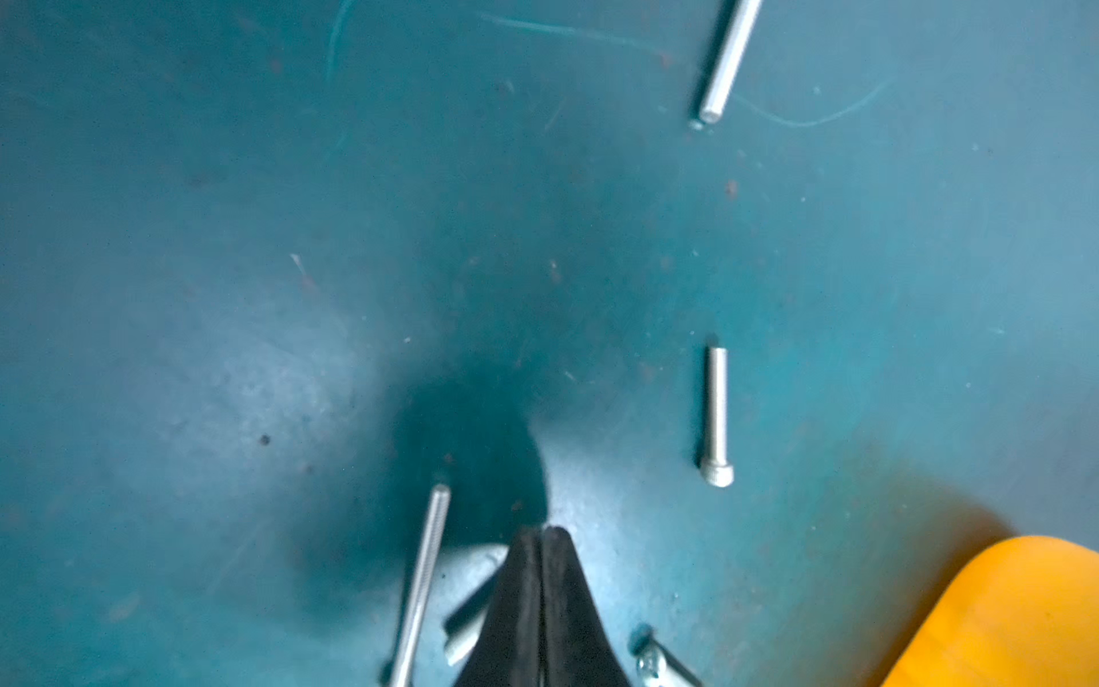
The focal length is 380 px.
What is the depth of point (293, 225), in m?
0.075
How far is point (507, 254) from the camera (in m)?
0.086
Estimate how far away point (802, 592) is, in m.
0.126
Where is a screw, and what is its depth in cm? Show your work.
Pixel: (715, 468)
Edges: (710, 347), (717, 486)
Span in the image = sqrt((717 - 710)^2 + (486 - 347)^2) = 139 px
Real span ≈ 3.5 cm
Distance = focal length * real span / span in the image = 380 * 3.5 / 139 = 9.6 cm
